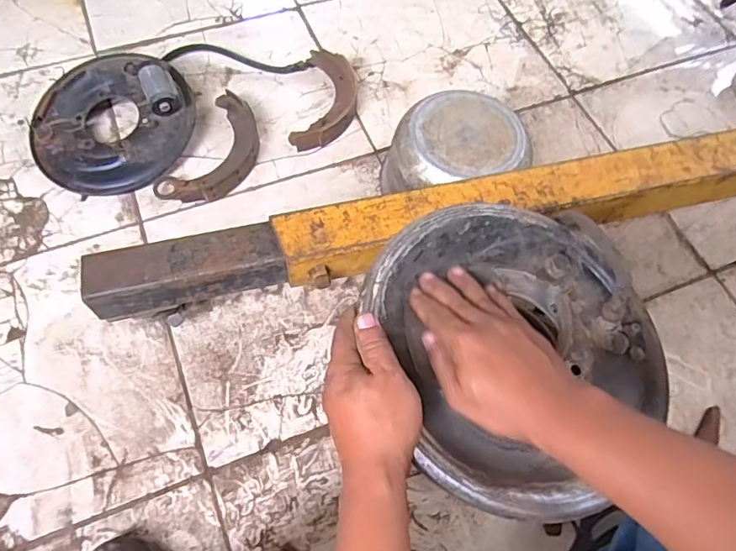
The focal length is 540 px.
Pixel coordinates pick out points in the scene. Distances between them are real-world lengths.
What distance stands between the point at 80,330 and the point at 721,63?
1.202 meters

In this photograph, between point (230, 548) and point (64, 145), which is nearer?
point (230, 548)

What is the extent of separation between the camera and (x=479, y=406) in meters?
0.383

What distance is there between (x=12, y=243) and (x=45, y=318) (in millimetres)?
149

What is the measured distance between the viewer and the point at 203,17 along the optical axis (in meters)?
1.035

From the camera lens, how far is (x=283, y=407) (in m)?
0.716

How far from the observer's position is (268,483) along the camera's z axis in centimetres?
67.4

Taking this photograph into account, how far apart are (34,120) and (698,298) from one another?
1.090 m

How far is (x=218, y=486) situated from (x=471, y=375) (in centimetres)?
43.0

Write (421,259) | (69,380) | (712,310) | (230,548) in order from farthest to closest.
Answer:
(712,310) → (69,380) → (230,548) → (421,259)

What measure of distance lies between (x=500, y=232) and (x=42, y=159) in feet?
2.455

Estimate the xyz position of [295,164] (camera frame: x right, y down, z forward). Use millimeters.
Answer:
(-121, -185, 890)

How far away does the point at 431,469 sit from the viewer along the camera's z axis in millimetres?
393

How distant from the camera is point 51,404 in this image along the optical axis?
695 millimetres

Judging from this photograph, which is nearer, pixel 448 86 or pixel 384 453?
pixel 384 453

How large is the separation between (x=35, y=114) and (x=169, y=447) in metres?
0.596

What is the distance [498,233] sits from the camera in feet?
1.697

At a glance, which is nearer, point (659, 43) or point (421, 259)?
point (421, 259)

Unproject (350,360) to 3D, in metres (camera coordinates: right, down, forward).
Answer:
(-0.013, 0.064, 0.401)

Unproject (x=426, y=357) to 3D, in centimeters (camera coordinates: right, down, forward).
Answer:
(4.7, 6.6, 43.6)

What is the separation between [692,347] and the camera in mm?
796

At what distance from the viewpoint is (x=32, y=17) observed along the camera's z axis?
3.292 ft

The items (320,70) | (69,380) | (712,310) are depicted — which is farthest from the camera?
(320,70)
